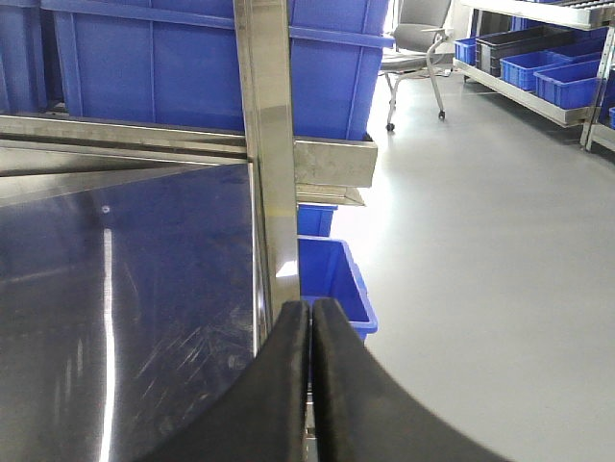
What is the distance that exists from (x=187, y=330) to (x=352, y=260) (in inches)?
33.65

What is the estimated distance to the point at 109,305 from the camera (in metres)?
0.376

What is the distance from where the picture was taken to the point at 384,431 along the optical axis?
0.212ft

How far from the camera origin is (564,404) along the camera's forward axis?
47.72 inches

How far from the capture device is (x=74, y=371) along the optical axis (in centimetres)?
31.7

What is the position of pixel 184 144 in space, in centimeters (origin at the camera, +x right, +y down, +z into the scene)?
(-16.8, -10.1, 67.0)

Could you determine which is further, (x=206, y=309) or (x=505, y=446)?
(x=505, y=446)

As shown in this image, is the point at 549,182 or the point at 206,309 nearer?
the point at 206,309

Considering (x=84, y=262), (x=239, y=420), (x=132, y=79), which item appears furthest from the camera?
(x=132, y=79)

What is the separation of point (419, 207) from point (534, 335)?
904 mm

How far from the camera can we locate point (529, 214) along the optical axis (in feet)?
7.054

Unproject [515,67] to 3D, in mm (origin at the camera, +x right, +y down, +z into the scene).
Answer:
(1491, -1044, 3351)

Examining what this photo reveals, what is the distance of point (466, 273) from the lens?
5.713ft

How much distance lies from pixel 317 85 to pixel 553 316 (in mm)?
1231

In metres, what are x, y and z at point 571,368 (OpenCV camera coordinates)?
(0.743, 0.420, 1.323)

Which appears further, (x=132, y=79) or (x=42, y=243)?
(x=132, y=79)

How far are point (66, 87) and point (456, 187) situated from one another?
2073mm

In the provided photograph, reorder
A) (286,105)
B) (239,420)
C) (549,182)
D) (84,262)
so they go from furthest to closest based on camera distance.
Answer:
(549,182) → (286,105) → (84,262) → (239,420)

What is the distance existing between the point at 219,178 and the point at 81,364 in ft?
1.036

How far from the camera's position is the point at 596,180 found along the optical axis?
96.37 inches

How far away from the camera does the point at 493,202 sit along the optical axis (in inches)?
88.93

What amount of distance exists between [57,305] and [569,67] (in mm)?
3442

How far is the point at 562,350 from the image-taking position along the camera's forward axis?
1383mm
